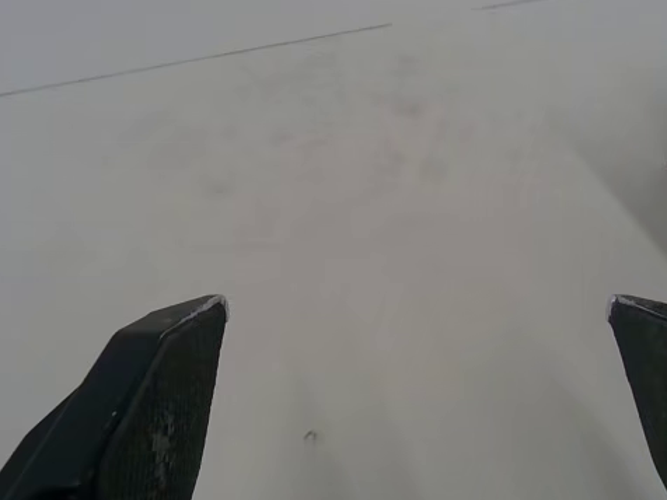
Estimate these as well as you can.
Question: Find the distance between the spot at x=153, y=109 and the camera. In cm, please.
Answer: 26.2 centimeters

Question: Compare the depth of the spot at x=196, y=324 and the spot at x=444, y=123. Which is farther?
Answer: The spot at x=444, y=123

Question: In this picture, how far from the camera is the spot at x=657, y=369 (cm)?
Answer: 8.0 centimeters

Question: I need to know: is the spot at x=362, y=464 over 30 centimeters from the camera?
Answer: No

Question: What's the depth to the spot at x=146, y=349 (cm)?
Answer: 7.2 centimeters

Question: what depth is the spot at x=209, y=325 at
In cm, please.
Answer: 9.0 centimeters

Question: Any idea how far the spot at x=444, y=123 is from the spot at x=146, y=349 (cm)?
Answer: 20.2 centimeters

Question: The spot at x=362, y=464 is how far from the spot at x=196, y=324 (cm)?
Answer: 8.7 centimeters

